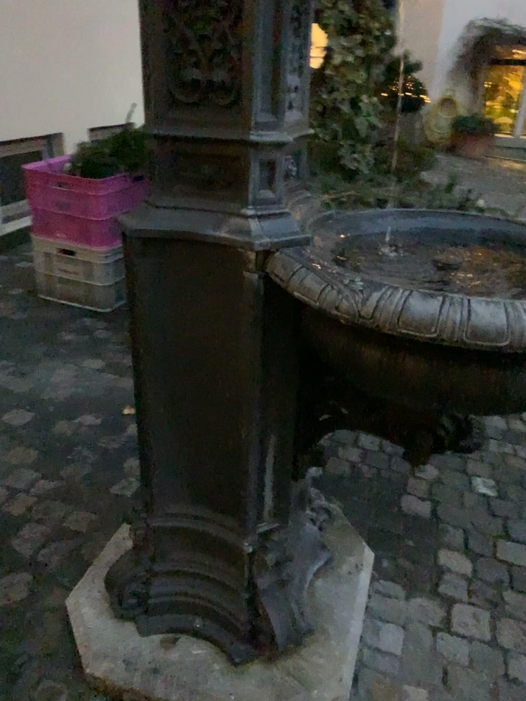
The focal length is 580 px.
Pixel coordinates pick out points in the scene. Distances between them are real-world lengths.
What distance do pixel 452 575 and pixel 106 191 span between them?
2363mm

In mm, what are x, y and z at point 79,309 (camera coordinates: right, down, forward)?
(-979, -179, 3102)

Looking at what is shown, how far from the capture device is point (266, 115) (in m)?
0.94

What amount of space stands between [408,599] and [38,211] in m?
2.55

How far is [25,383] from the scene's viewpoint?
7.98 feet

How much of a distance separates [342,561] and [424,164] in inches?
76.7

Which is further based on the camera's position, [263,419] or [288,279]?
[263,419]

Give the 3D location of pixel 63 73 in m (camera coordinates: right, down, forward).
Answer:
(-1.45, -1.96, 4.22)

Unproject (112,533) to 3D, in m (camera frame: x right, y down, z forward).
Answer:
(-0.42, 0.53, 1.61)

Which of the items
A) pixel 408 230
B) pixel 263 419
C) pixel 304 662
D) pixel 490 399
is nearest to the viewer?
pixel 490 399

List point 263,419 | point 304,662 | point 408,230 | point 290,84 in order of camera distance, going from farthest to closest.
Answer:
point 304,662 → point 408,230 → point 263,419 → point 290,84

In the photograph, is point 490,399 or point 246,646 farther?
point 246,646

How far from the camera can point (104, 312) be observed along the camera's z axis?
309 cm

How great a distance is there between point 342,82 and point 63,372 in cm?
178

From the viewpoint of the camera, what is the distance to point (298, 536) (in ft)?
4.87

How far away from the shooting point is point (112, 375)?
100 inches

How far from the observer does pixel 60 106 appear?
4250mm

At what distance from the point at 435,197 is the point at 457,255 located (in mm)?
1429

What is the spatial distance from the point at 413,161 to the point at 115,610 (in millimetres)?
2282

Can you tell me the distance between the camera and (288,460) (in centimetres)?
124

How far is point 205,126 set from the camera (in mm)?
957

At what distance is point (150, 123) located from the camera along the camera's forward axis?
98 centimetres

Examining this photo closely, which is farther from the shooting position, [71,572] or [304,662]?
[71,572]
